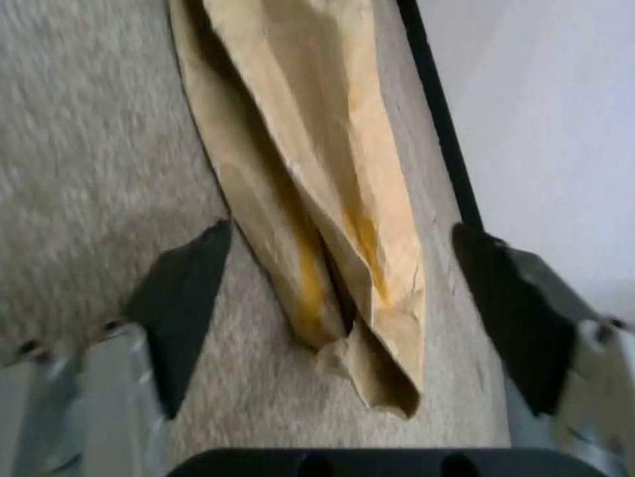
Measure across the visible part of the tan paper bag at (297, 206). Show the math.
Physical size ~ 9.5 cm
Edges: (235, 219), (404, 184)
Size in the image = sqrt((404 - 235)**2 + (219 - 184)**2) = 173 px
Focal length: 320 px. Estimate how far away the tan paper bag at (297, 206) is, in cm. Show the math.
Distance = focal length * physical size / size in the image = 320 * 9.5 / 173 = 17.6 cm
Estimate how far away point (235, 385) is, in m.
0.140
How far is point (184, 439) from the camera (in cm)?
11.5
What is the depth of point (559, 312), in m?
0.083
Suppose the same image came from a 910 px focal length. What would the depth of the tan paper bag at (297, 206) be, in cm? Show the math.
Distance = focal length * physical size / size in the image = 910 * 9.5 / 173 = 50.0 cm
